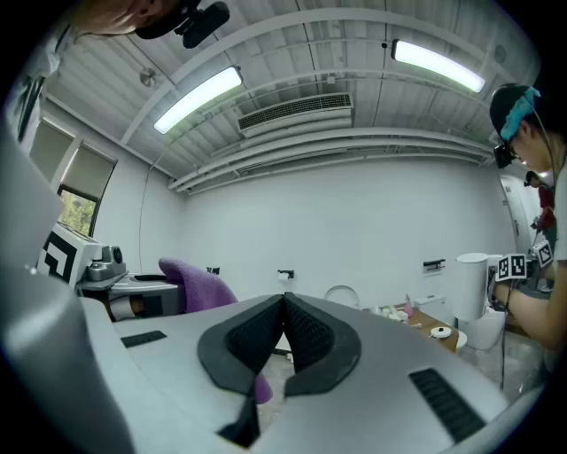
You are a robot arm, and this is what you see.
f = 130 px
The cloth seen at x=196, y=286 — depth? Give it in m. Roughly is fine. about 0.11 metres
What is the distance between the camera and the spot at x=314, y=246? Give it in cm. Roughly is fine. about 150 centimetres
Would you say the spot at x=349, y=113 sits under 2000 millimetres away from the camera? yes
